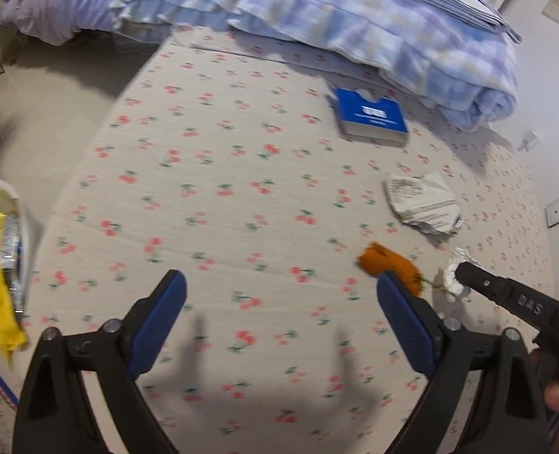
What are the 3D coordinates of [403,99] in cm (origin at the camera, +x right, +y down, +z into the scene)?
(18.1, -18.0, 29.4)

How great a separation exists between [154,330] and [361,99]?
0.28 m

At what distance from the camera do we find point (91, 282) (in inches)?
5.62

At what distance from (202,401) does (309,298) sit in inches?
4.29

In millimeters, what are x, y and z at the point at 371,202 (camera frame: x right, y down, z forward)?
(86, -22, 220)

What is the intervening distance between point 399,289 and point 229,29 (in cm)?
35.1

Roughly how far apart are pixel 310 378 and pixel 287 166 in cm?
17.4

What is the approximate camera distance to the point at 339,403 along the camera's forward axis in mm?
152

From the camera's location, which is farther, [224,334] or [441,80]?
[441,80]

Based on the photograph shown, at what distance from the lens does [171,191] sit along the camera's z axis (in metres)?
0.18

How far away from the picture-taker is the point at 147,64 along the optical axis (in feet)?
0.73

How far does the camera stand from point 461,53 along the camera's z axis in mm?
194

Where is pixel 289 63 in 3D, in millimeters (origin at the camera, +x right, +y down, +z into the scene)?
(12, -205, 266)

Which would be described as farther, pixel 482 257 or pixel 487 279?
pixel 482 257

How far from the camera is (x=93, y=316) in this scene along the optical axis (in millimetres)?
135

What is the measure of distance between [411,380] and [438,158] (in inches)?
10.44

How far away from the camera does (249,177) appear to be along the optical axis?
201mm

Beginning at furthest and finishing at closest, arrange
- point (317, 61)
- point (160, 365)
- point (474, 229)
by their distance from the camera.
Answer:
point (317, 61) → point (474, 229) → point (160, 365)

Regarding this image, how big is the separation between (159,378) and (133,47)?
94.2cm

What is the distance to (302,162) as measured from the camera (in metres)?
0.22

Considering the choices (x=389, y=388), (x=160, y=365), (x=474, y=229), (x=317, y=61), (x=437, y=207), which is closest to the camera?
(x=160, y=365)

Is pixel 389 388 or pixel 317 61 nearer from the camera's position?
pixel 389 388

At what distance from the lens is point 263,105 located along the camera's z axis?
23.3cm
